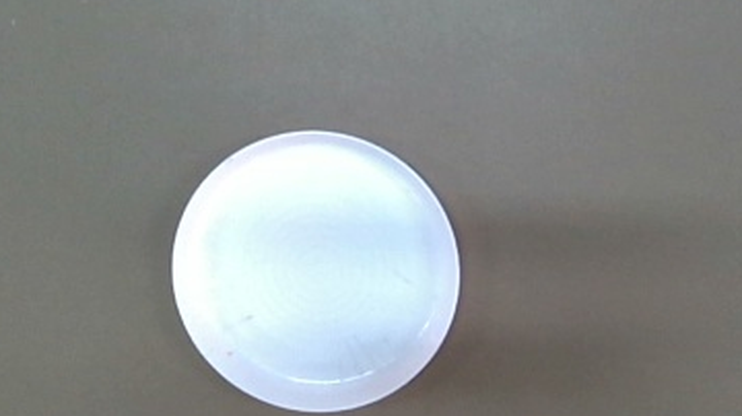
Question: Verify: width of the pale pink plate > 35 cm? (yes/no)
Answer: no

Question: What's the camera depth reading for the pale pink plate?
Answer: 52.9 cm

